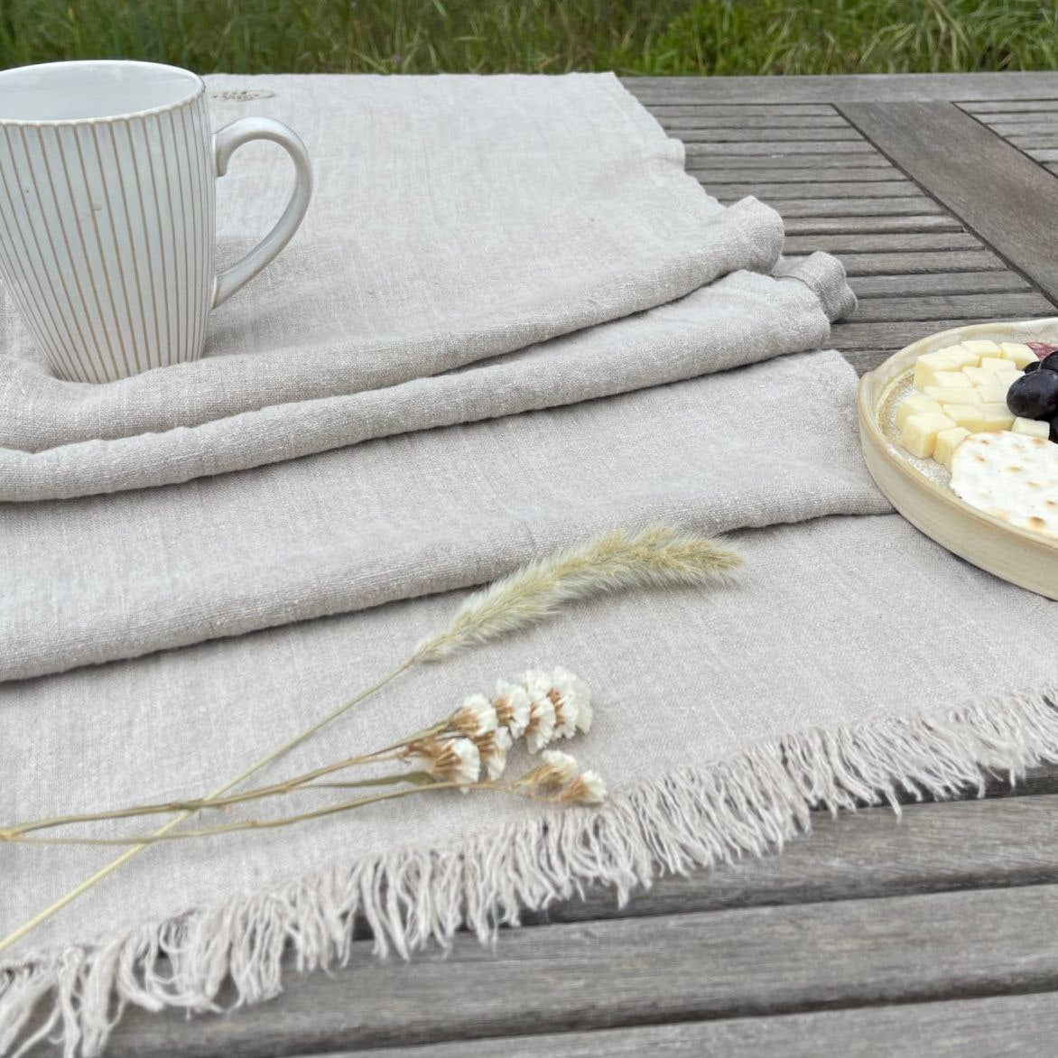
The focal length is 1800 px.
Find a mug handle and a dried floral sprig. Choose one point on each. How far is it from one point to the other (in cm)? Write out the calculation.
Mug handle: pixel (290, 213), depth ≈ 71.1 cm
Dried floral sprig: pixel (527, 785), depth ≈ 51.5 cm
Difference in the image plane ≈ 21.9 cm
Depth difference = 71.1 - 51.5 = 19.6 cm
Straight-line distance = √(difference in the image plane² + depth difference²) = √(21.9² + 19.6²) = 29.4 cm
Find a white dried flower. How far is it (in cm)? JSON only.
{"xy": [449, 758], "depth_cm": 51.4}
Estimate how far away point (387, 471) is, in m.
0.656
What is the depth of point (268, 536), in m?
0.620
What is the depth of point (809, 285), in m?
0.755
